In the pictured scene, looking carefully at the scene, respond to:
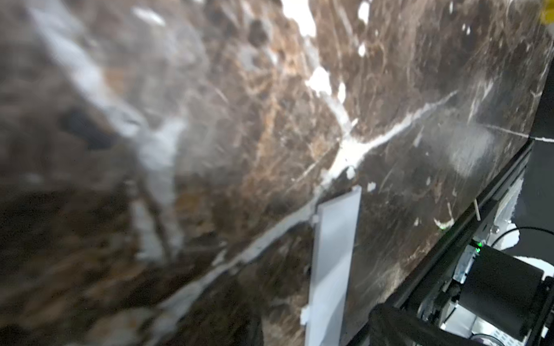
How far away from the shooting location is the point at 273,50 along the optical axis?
0.233 ft

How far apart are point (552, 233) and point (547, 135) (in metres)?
0.165

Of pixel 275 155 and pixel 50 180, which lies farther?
pixel 275 155

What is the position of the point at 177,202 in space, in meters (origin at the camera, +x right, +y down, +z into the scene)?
(-0.023, 0.007, 0.068)

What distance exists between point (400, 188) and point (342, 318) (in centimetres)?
7.1

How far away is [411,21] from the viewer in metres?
0.104

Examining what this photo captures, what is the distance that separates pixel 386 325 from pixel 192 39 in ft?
0.294

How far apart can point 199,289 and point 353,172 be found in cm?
6.8

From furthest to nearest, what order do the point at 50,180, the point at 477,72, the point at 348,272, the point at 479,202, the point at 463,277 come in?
the point at 479,202 > the point at 463,277 > the point at 477,72 > the point at 348,272 > the point at 50,180

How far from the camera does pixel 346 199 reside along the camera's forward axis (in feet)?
0.363

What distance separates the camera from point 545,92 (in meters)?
0.382

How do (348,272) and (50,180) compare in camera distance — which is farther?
(348,272)

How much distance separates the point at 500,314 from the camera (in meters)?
0.215

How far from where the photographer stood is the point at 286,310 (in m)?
0.107

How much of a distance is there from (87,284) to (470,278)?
0.287 m

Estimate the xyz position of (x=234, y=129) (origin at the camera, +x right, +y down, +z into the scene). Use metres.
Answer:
(-0.010, -0.010, 0.071)

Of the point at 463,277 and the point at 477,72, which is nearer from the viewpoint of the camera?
the point at 477,72

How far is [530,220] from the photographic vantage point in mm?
448

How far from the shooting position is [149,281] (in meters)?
0.070

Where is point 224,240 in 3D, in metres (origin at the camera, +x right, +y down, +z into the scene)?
(-0.014, 0.018, 0.080)

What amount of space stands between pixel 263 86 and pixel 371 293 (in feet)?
0.441

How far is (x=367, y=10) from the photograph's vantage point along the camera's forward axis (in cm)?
8.7

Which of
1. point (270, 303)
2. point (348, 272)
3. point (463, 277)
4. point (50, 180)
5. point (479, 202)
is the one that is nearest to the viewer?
point (50, 180)
